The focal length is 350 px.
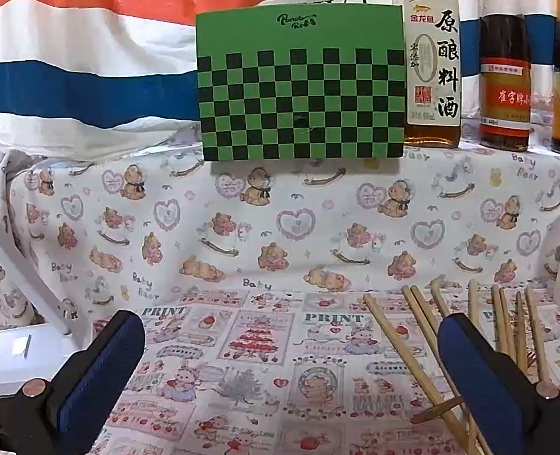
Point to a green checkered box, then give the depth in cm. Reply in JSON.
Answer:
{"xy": [299, 86], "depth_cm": 26.0}

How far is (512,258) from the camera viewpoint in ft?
1.05

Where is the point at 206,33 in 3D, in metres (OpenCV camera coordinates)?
(-0.062, -0.159, 0.248)

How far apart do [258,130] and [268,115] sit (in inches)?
0.61

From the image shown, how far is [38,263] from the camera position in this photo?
351 millimetres

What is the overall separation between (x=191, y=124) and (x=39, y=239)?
23.6 cm

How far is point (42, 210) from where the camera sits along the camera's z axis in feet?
1.14

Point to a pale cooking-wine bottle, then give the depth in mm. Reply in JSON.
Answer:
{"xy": [431, 63], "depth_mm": 285}

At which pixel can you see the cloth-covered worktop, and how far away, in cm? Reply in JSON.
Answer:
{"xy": [234, 401], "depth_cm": 21.6}

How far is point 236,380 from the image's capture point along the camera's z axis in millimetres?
235

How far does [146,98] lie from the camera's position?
0.33m

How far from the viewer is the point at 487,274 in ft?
1.08

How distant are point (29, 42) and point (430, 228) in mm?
472

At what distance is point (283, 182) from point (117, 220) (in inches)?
7.27

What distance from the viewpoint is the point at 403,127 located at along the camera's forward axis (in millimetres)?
266

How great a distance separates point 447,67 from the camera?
0.28 meters

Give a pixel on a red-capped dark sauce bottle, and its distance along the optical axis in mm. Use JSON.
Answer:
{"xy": [505, 63], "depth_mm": 275}

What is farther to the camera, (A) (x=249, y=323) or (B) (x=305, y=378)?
(A) (x=249, y=323)

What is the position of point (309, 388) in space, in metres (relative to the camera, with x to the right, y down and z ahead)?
(0.020, 0.114, 0.226)

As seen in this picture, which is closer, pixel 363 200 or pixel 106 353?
pixel 106 353

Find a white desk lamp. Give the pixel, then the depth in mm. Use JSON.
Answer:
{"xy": [4, 345], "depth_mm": 227}

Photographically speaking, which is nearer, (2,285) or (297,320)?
(297,320)
